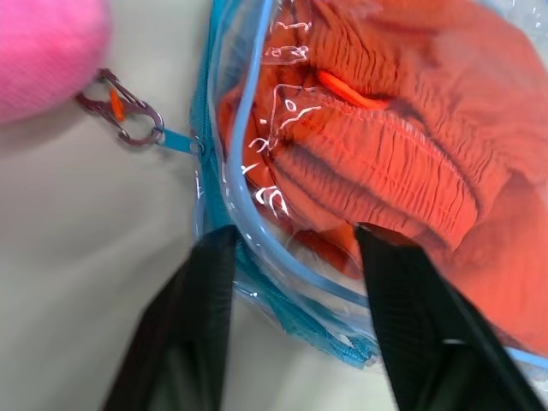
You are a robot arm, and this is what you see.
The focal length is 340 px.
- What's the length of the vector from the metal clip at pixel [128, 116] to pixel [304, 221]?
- 3.3 in
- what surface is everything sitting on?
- A plain, off-white surface
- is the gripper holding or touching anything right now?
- The black fingers are open over the edge of a clear pouch with blue trim, and it isn't clear whether they're touching it.
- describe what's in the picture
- A clear plastic pouch with blue trim holds orange-red gathered fabric, with a fuzzy pink item attached by a small metal clip at left and two black gripper fingers in the foreground.
